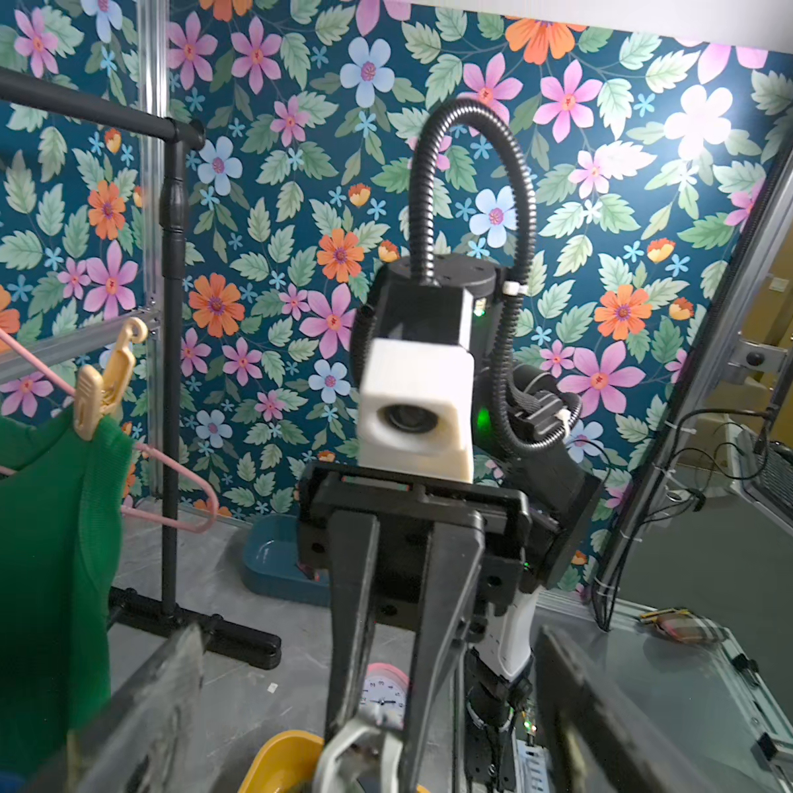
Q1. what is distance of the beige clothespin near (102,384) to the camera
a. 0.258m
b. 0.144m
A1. a. 0.258m

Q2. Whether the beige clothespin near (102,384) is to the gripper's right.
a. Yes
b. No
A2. b. No

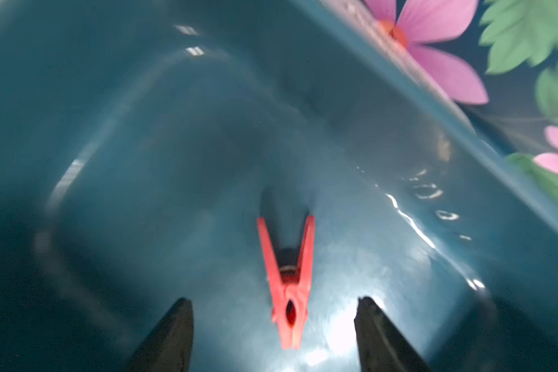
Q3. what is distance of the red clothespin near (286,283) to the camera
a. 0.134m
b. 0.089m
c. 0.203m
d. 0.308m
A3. a. 0.134m

